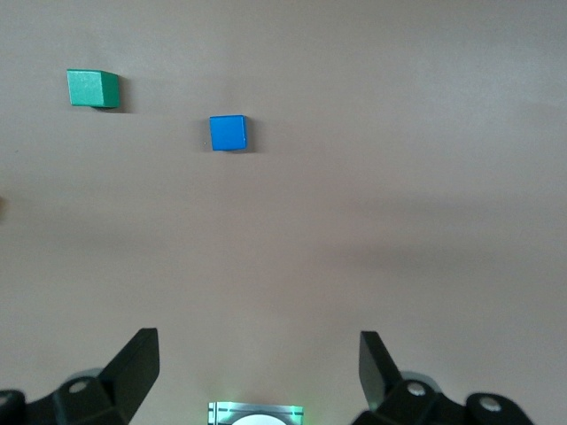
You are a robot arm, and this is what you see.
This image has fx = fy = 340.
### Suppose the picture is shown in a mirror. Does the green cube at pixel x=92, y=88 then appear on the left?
no

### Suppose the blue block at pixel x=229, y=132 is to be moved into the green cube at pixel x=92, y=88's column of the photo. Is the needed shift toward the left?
yes

